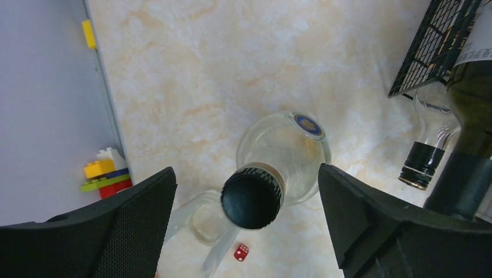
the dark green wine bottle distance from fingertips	154 millimeters
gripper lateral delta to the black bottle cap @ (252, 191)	right by 1 millimeter
